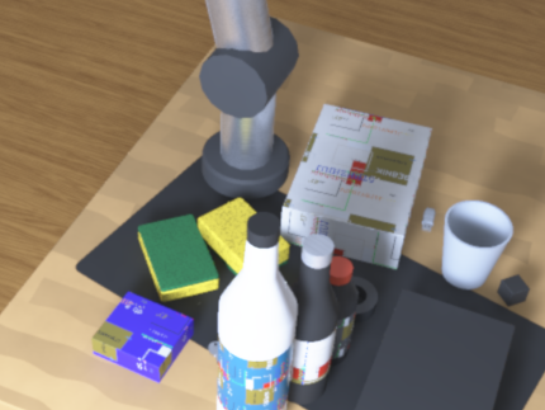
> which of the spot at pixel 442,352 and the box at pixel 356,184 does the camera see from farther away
the box at pixel 356,184
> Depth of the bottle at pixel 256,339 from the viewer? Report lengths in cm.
88.0 cm
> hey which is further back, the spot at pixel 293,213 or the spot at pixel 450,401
the spot at pixel 293,213
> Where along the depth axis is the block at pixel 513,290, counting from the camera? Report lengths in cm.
114.8 cm
